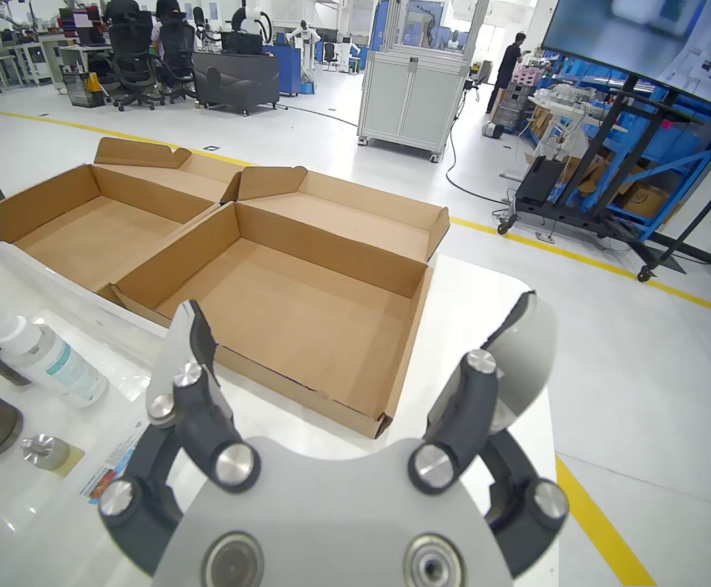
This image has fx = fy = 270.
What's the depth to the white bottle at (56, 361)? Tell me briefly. About 0.21 m.
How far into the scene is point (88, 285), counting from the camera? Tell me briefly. 0.35 m from the camera.
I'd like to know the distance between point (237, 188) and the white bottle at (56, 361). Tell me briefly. Looks like 0.31 m.
